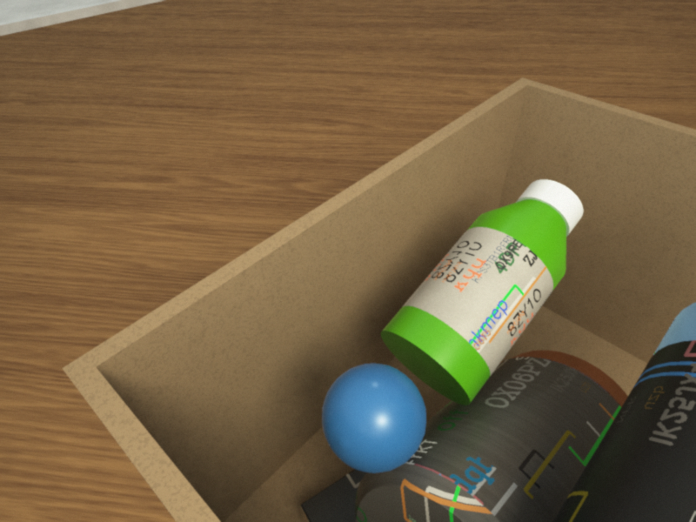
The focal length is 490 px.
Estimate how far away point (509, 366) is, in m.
0.247
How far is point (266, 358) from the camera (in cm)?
23.4
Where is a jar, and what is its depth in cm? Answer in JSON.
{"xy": [501, 447], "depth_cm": 18.6}
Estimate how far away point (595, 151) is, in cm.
29.9
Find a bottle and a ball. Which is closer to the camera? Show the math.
Bottle: at (485, 291), depth ≈ 20.6 cm
Ball: at (373, 418), depth ≈ 16.8 cm
Compare the depths: 16.8 < 20.6
Closer to the camera: ball
